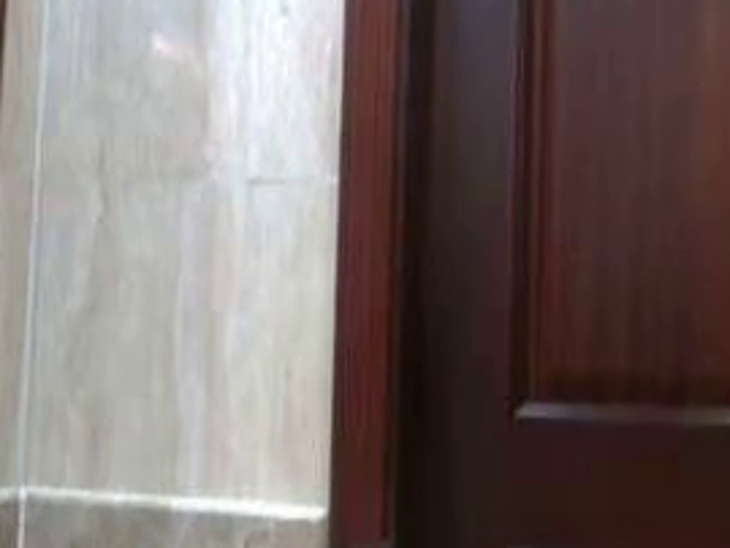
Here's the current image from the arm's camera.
<question>Does point 297,462 fall at a range of less than 30 inches from the camera?</question>
<answer>nope</answer>
<question>Point 723,397 is less than 60 inches from camera, true?</question>
<answer>yep</answer>
<question>Would point 552,408 be more than 24 inches from the camera in this shot?</question>
<answer>yep</answer>
